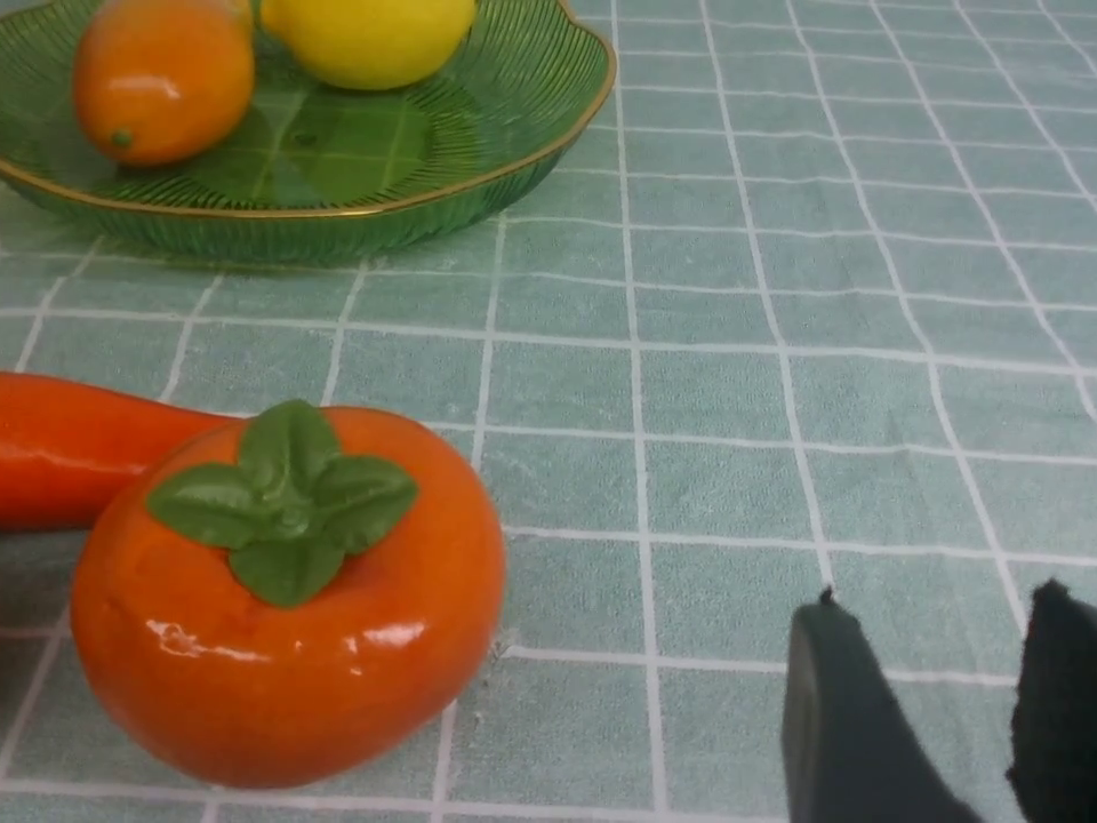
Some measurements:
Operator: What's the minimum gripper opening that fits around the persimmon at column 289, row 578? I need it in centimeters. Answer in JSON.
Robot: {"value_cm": 8.8}
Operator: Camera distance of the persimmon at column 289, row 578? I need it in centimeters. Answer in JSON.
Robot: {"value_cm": 19.6}
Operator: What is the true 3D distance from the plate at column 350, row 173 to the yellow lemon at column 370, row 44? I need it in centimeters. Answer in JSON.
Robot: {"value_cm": 6.2}
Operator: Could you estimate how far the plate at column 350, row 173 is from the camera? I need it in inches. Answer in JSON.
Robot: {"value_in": 16.3}
